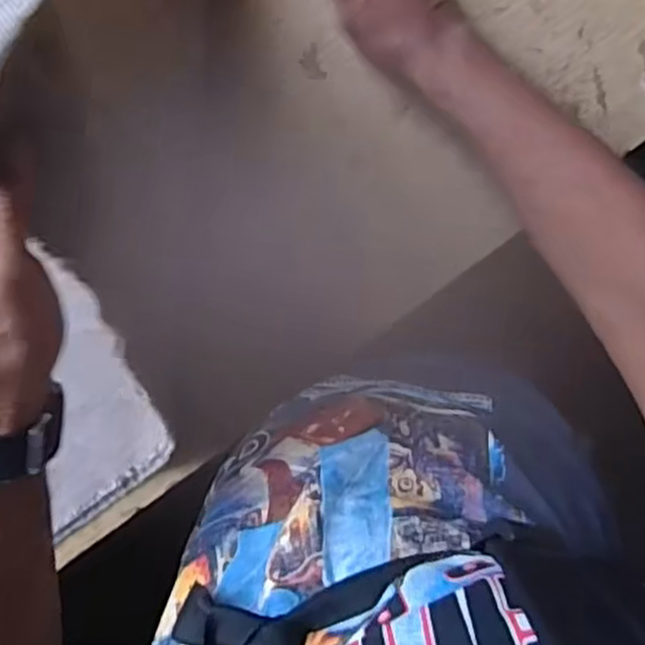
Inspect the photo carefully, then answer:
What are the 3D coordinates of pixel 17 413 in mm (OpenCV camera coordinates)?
(-140, 38, 331)

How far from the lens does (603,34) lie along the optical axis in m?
0.503

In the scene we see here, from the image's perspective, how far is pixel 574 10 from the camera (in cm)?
50.0

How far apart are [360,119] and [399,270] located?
13.3cm

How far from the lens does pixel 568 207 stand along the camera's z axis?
0.401 meters

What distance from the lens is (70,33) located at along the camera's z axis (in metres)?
0.328

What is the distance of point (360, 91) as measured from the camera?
539 mm

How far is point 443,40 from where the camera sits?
0.452m

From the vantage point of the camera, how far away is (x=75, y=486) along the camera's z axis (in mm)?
671

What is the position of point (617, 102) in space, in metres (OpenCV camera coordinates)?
(0.238, -0.179, 0.521)

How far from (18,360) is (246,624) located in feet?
0.501

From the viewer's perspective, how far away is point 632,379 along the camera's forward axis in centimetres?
37.5

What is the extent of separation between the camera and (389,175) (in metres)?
0.560

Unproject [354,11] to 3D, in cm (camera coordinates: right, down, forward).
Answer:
(2.3, -22.4, 45.3)
